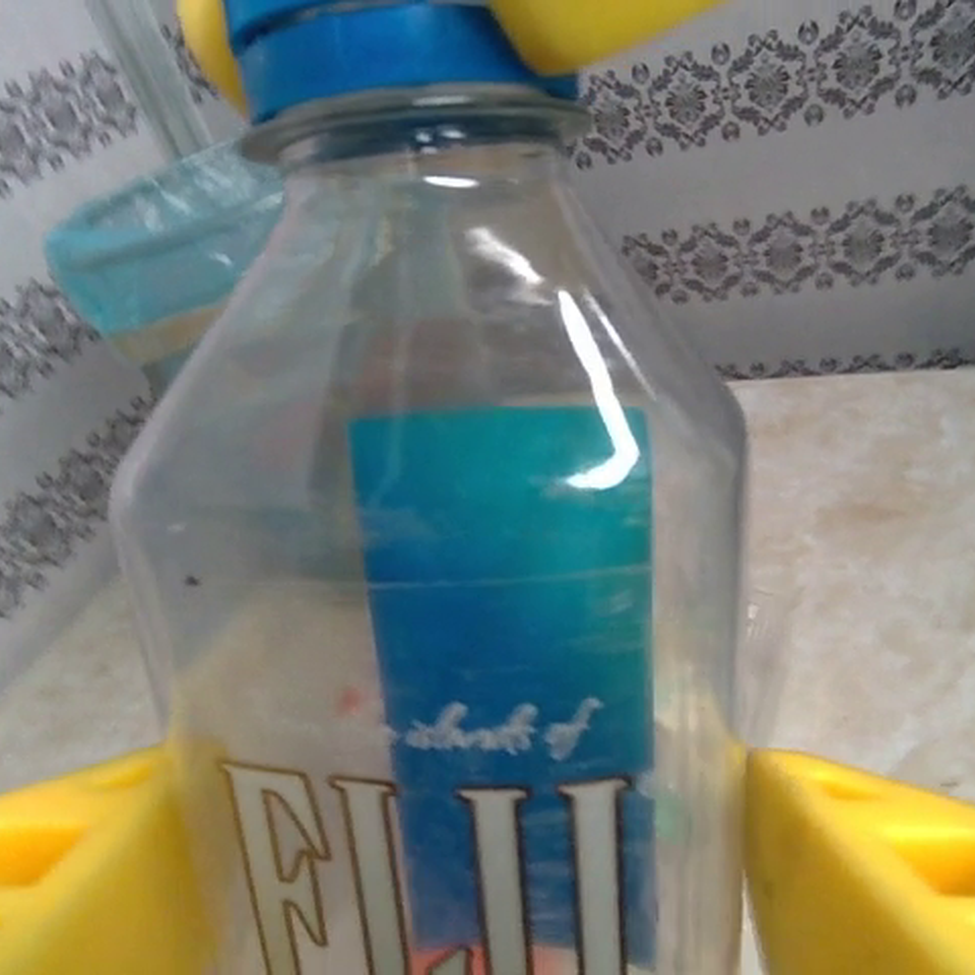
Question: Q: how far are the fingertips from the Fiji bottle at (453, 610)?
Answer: About 4.0cm.

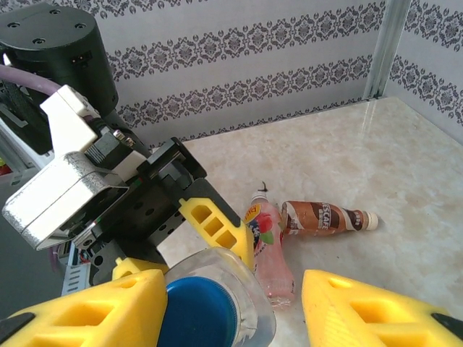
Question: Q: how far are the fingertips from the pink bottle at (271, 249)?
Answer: About 35.2cm.

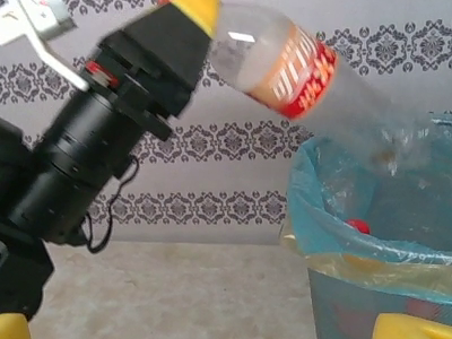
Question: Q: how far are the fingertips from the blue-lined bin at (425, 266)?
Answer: About 29.6cm.

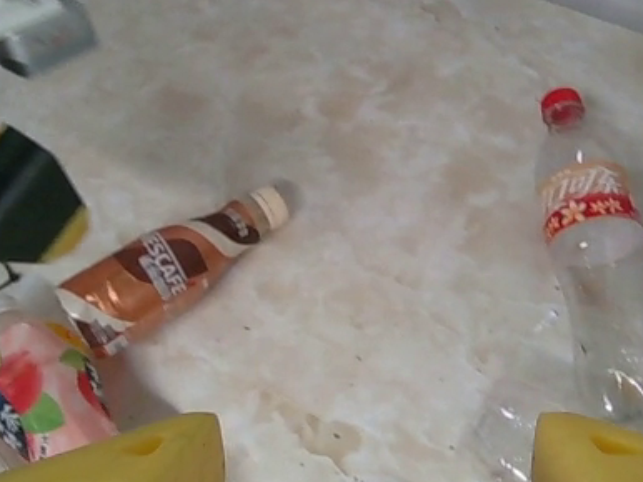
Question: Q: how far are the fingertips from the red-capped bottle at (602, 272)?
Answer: About 34.1cm.

